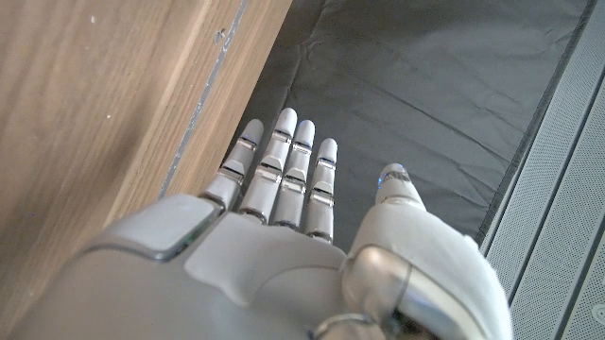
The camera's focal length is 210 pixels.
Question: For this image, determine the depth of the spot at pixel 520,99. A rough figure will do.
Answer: about 0.67 m

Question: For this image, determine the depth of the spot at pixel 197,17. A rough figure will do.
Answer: about 0.20 m

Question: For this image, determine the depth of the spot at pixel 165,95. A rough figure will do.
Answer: about 0.20 m

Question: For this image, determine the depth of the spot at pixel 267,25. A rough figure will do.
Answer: about 0.42 m

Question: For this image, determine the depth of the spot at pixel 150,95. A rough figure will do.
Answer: about 0.18 m

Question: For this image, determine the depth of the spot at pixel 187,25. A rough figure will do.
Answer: about 0.19 m

